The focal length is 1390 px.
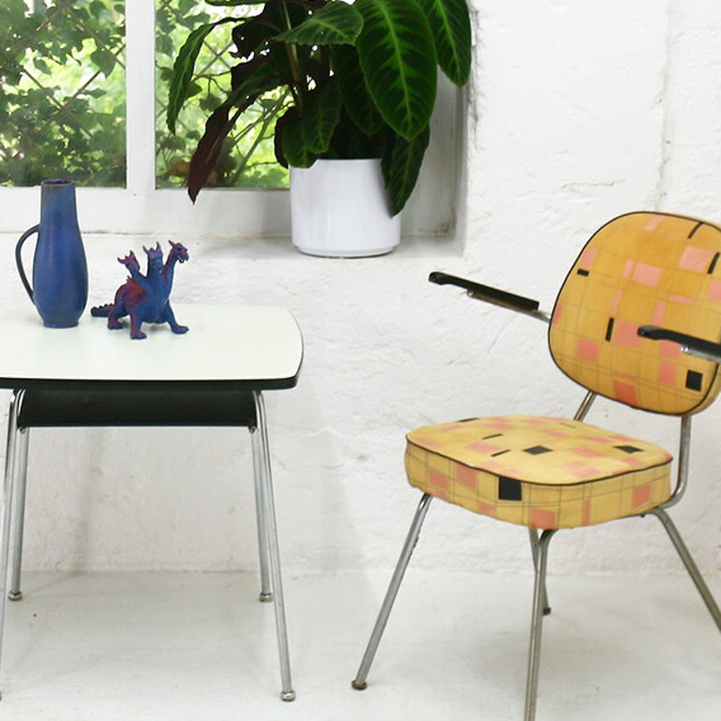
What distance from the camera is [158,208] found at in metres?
3.20

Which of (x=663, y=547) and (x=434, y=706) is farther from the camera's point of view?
(x=663, y=547)

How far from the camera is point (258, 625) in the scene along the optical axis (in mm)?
2865

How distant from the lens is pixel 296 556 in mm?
3143

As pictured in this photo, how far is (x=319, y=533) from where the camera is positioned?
3135 millimetres

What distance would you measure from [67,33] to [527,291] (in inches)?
47.0

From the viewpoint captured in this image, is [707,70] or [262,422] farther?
[707,70]

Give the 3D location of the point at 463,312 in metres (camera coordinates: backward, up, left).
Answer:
(-3.05, 0.10, -0.23)

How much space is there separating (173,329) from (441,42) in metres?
0.81

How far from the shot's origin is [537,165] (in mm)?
2989

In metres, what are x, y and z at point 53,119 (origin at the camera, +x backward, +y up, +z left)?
(-3.20, 0.55, 0.70)

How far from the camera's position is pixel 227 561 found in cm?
315

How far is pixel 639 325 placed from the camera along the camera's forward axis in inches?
102

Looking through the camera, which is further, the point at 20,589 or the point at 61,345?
the point at 20,589

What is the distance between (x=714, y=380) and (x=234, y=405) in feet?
2.86

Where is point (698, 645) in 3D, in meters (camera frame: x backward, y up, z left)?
(-2.79, -0.57, -0.68)

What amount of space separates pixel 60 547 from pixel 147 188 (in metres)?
0.83

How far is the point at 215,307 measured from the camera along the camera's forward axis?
285 cm

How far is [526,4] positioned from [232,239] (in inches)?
33.4

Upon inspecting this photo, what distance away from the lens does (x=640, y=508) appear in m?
2.39

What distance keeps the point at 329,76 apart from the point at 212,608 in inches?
45.3
